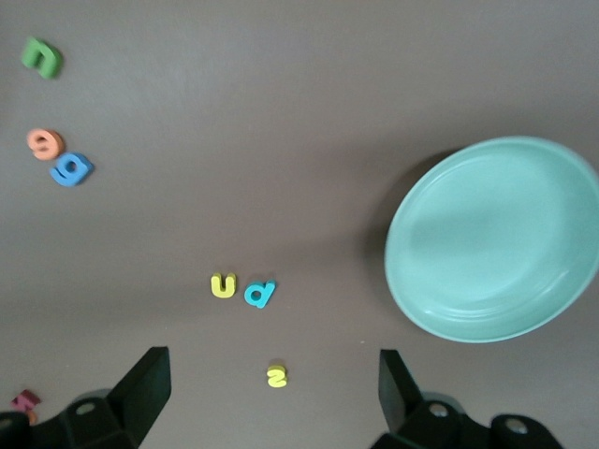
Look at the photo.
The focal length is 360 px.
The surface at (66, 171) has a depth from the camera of 33 cm.
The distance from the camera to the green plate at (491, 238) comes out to 34 cm.
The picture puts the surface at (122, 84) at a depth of 31 cm.
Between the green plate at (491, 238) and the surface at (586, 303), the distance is 13 cm.
